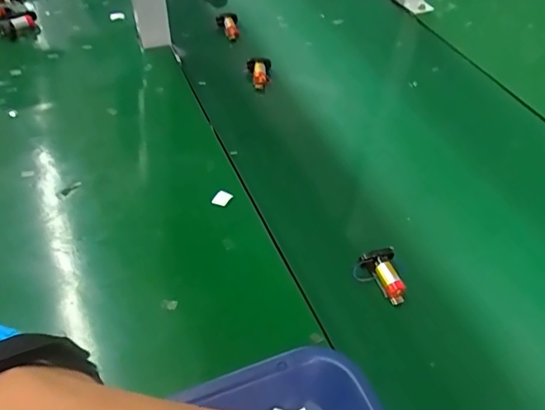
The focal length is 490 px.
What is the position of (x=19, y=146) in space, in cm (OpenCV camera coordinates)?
(-27.2, -6.3, 52.3)

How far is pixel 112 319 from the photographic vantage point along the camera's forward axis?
422mm

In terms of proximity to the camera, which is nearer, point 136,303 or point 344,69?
point 136,303

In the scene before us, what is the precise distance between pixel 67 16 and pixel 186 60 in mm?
230

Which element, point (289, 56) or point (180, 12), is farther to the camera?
point (180, 12)

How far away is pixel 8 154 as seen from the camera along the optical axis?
0.513 metres

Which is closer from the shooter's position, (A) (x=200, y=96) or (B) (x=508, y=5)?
(A) (x=200, y=96)

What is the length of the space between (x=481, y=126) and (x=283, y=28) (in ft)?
1.130

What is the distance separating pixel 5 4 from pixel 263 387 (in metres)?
0.673

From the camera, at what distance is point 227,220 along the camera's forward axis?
48.1 centimetres

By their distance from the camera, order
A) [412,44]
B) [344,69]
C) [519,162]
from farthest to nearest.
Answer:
[412,44] → [344,69] → [519,162]

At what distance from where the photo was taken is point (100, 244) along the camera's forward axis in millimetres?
448

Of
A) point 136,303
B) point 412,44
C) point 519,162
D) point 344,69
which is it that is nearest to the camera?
point 136,303

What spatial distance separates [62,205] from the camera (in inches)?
18.63

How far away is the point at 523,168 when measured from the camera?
0.588 metres

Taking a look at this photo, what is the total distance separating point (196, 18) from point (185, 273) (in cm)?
51.0

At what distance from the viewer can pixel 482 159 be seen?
24.05 inches

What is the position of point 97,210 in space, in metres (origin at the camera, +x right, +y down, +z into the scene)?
(-0.169, 0.005, 0.470)

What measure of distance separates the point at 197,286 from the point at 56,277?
0.407 ft

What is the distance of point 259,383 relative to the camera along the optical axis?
346mm

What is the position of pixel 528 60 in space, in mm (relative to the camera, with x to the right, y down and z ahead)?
(376, -212, 718)

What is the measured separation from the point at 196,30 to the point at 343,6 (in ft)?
0.854

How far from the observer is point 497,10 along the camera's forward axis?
2.679 feet
